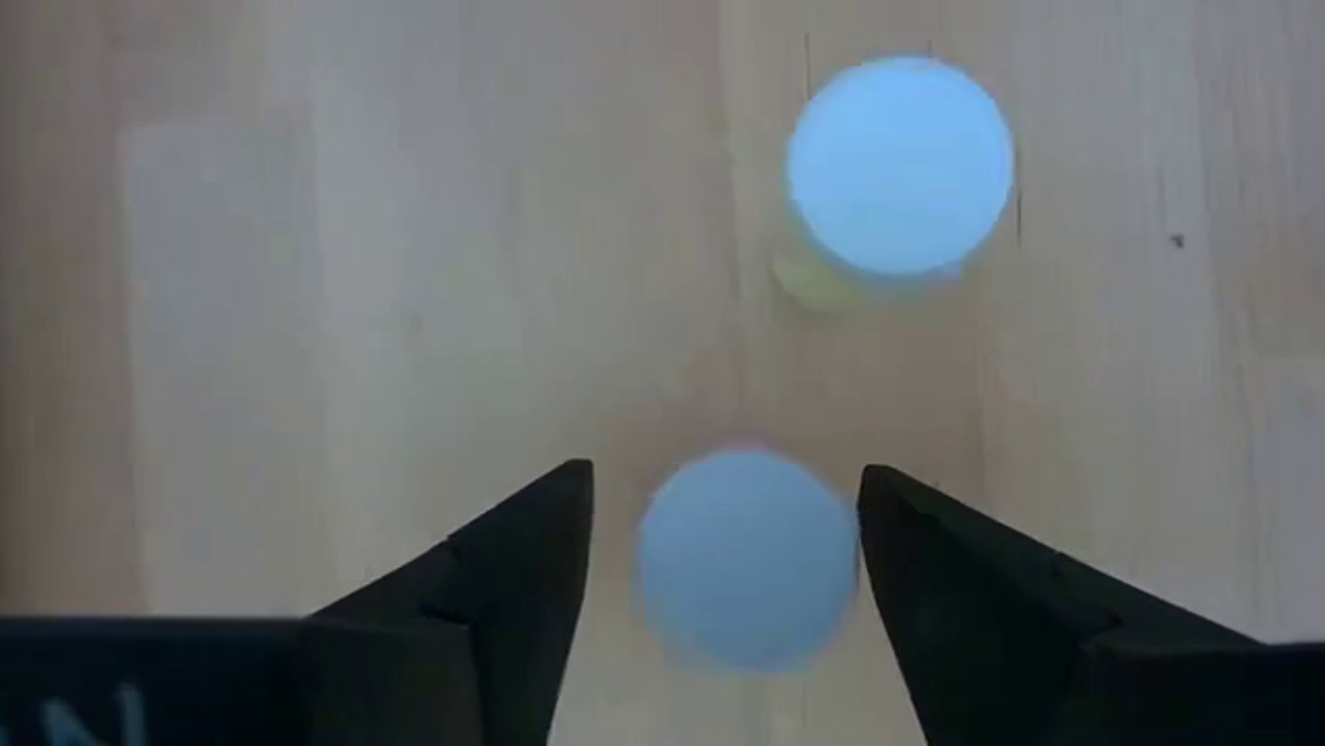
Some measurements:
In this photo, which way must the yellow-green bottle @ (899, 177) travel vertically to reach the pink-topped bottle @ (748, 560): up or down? down
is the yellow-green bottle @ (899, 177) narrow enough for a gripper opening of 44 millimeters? Yes.
